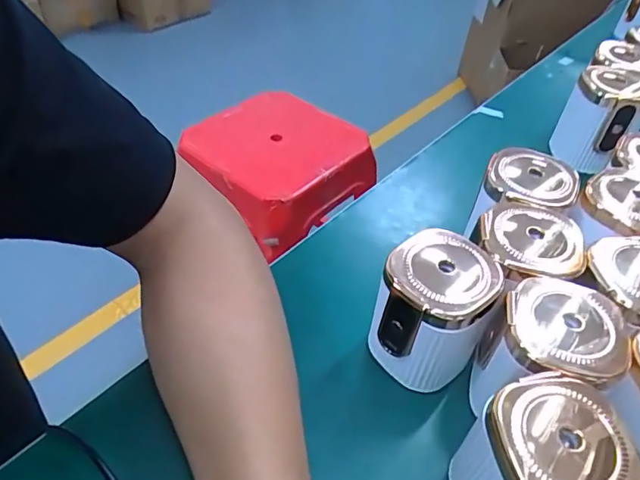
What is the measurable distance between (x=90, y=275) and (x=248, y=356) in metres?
1.05

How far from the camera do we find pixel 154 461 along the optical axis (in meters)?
0.25

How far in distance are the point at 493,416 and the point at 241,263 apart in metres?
0.14

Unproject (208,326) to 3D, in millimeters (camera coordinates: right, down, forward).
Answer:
(-54, 42, 243)

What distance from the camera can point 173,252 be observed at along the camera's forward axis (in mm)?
262

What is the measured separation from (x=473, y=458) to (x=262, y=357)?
0.11 m

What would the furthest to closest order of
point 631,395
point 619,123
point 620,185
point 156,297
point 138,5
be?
point 138,5 > point 619,123 > point 620,185 > point 156,297 > point 631,395

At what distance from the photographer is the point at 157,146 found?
277mm

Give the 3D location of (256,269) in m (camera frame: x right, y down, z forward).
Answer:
(-0.035, 0.016, 0.276)

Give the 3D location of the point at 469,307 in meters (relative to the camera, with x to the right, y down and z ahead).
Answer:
(0.071, 0.032, 0.238)

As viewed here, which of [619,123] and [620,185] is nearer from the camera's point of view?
[620,185]

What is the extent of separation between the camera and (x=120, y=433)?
26.0cm

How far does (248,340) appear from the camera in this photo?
237 mm

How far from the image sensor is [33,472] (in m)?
0.24

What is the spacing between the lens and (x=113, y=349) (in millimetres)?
1168

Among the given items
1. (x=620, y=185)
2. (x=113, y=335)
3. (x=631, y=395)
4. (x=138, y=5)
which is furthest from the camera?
(x=138, y=5)

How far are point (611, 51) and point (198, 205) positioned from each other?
0.41 metres

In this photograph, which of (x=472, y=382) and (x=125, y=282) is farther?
(x=125, y=282)

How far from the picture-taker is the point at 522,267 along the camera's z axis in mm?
264

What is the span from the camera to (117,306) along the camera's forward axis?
1.17 metres

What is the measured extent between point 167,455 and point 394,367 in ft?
0.42

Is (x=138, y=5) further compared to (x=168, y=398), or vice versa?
(x=138, y=5)
